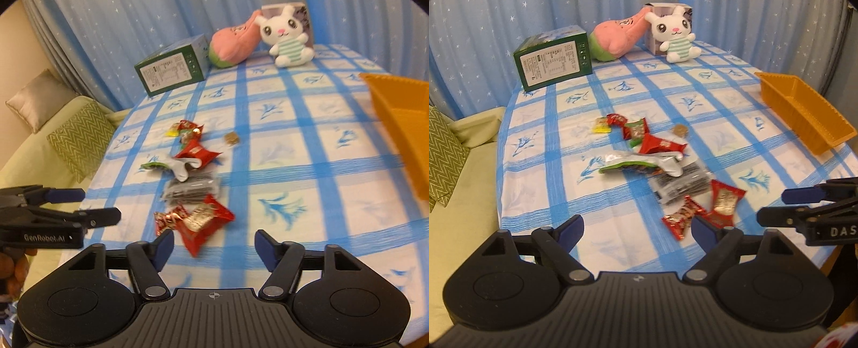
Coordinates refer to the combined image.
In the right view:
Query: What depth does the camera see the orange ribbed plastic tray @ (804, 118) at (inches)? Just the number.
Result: 11.3
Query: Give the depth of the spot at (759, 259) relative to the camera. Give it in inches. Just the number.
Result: 2.4
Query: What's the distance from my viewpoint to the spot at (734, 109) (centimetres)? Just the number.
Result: 39.5
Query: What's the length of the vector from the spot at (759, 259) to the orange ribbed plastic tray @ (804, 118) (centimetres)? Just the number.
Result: 39.0
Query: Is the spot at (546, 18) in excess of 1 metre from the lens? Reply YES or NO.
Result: NO
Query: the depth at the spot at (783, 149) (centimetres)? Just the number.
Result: 31.7
